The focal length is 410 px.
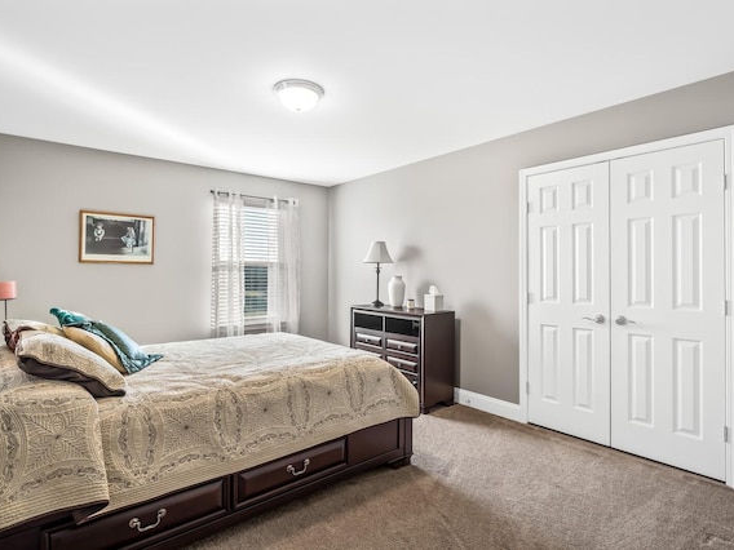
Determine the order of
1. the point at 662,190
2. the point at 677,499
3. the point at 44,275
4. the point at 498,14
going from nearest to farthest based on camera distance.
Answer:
the point at 498,14 → the point at 677,499 → the point at 662,190 → the point at 44,275

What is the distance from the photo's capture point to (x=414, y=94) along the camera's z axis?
2.90 meters

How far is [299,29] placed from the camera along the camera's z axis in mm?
2110

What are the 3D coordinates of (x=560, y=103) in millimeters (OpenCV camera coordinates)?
(1446, -1285, 3100)

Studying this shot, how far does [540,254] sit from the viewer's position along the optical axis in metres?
3.56

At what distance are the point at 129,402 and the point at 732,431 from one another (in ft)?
11.3

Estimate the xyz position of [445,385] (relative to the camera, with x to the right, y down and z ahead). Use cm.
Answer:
(77, 110, 408)

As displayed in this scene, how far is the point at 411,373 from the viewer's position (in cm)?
399

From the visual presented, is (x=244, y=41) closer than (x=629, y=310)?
Yes

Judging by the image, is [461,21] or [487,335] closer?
[461,21]

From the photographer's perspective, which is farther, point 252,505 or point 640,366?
point 640,366

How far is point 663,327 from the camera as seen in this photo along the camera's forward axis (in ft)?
9.49

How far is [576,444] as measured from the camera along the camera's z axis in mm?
3203

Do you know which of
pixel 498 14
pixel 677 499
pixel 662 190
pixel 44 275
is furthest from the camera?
pixel 44 275

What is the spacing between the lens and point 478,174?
13.2 feet

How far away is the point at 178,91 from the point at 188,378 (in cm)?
195

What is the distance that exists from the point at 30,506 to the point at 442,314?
3.29 meters

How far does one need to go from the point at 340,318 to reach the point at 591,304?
10.7ft

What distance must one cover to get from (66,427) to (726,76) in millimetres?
4073

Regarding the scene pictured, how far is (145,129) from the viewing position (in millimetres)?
3498

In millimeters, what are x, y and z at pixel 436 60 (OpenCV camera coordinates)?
(409, -1280, 2437)

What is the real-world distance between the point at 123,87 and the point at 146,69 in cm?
37

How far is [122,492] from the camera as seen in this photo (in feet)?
5.59
